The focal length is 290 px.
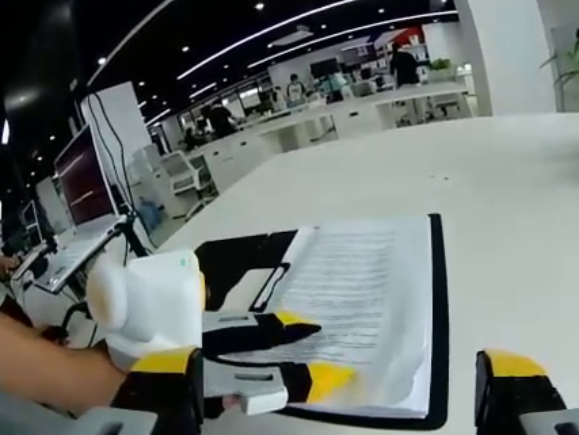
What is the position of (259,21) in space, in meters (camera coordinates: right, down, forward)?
(-0.677, -3.547, 4.286)

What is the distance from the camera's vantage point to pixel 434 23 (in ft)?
15.936

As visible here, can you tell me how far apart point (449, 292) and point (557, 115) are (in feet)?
3.278

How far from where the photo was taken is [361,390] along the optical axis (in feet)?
0.603

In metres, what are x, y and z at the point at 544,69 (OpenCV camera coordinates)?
(2.288, -1.466, 1.590)

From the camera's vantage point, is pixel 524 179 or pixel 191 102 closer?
pixel 524 179

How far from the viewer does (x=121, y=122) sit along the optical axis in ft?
12.731

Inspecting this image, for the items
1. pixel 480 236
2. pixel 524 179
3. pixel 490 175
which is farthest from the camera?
pixel 490 175

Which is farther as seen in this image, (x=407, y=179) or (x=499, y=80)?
(x=499, y=80)

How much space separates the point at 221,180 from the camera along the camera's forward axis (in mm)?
2995

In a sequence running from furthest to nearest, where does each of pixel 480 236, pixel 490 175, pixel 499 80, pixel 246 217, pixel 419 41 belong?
pixel 419 41, pixel 499 80, pixel 246 217, pixel 490 175, pixel 480 236

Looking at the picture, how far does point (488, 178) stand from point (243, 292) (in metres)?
0.472

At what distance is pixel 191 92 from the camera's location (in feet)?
17.802

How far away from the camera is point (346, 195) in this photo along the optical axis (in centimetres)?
58.2

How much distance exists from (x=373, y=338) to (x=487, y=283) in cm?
13.7

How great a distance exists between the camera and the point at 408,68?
12.555 feet

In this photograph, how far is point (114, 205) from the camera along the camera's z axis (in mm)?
577

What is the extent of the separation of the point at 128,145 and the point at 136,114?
0.664 metres

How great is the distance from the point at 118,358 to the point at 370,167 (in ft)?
2.196

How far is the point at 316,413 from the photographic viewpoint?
0.636 feet

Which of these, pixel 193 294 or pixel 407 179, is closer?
pixel 193 294

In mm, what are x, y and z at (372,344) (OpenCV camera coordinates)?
(70, 111, 224)

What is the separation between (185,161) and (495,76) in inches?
133.32
